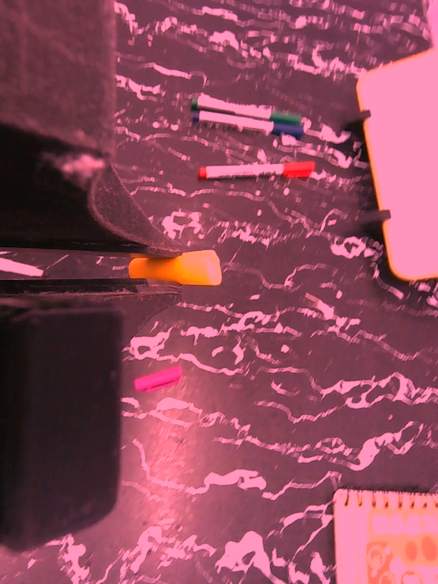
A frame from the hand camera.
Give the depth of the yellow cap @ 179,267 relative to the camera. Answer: I'd estimate 0.141 m.
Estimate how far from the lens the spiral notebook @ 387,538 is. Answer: Depth: 0.298 m.
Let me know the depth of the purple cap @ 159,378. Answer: The purple cap @ 159,378 sits about 0.311 m away.
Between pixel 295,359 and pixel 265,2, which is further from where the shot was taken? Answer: It's pixel 265,2.
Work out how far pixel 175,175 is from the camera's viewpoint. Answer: It's roughly 0.401 m from the lens.
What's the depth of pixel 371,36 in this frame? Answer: Pixel 371,36 sits about 0.567 m away.
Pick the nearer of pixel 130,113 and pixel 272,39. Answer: Pixel 130,113 is closer to the camera.
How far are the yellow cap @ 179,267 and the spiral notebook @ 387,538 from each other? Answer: About 0.311 m, straight-line.
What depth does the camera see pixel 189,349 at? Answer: 0.335 m from the camera.
